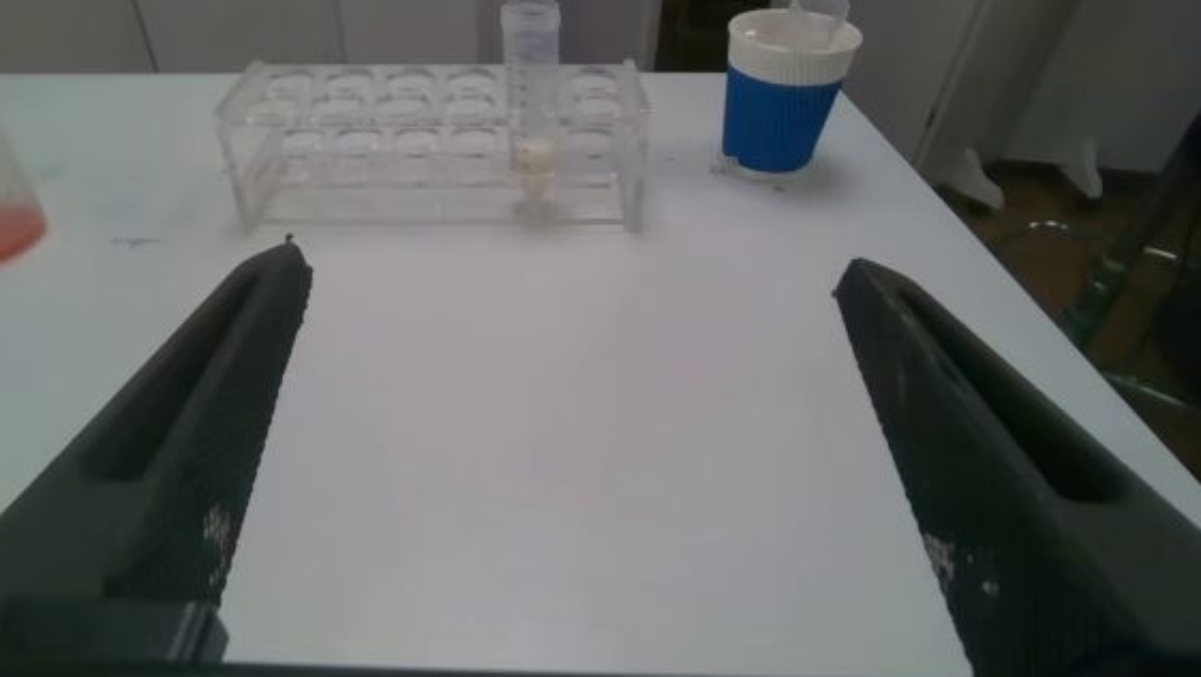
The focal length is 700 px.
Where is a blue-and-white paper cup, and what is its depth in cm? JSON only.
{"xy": [784, 82], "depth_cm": 40.8}
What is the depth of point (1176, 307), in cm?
126.1
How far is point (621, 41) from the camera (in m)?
1.227
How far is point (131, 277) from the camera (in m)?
0.380
